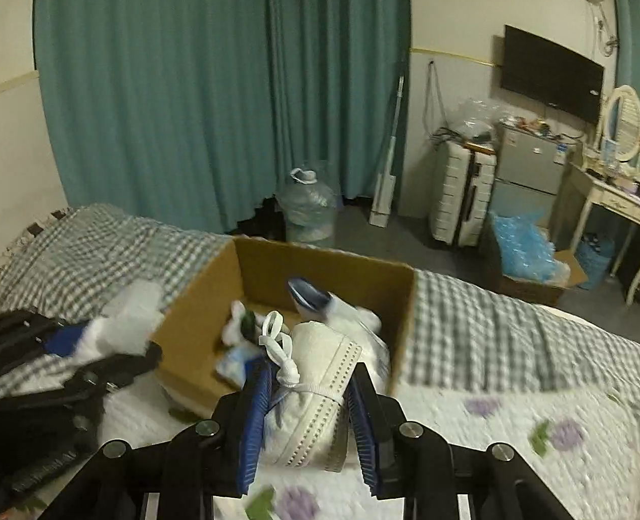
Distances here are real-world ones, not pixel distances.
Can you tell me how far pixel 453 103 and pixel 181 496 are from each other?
194.9cm

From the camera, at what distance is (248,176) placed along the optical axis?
1788mm

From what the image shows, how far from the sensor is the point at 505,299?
41.8cm

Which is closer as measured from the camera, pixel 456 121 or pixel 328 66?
pixel 456 121

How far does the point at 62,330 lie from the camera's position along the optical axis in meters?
0.128

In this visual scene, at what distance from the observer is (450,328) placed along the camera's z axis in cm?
36.5

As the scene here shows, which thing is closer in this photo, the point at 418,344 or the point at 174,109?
the point at 418,344

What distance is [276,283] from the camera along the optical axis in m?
0.367

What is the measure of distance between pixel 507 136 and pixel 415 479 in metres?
1.615

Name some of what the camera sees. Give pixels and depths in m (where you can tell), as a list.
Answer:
- white plush [238,321]: 0.337 m
- box [380,273]: 0.311 m
- water jug [309,208]
- white sneaker [322,380]: 0.103 m

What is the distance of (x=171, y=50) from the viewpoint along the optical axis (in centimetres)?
96.7

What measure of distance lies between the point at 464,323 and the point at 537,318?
134 mm

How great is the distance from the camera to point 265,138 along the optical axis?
1878mm

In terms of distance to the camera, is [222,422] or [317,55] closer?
[222,422]

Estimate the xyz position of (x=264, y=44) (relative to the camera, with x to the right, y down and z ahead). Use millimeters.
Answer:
(-323, -1358, 1584)

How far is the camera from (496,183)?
53.48 inches

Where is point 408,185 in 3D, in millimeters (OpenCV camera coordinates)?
(565, -481, 1911)

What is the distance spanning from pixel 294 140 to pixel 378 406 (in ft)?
6.884
